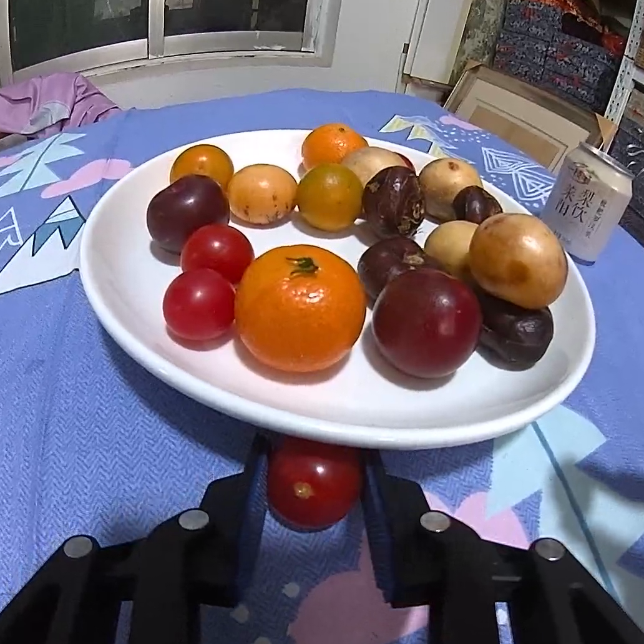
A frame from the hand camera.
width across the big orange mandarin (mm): 42
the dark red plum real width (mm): 39
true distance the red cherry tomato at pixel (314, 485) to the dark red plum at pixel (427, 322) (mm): 62
